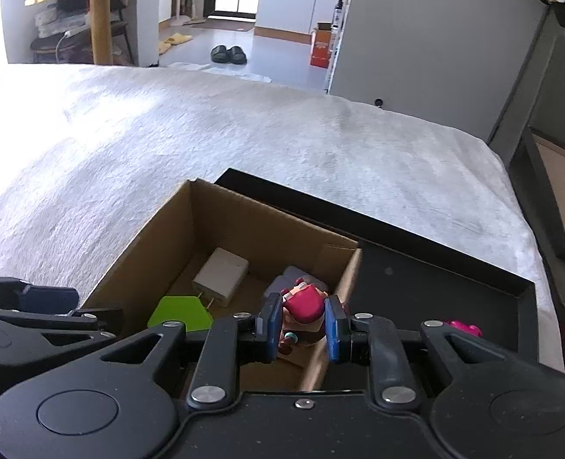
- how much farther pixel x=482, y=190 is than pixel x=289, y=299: 34 centimetres
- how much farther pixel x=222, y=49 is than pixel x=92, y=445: 181 centimetres
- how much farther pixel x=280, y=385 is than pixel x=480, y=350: 18 centimetres
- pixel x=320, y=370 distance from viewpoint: 18 centimetres
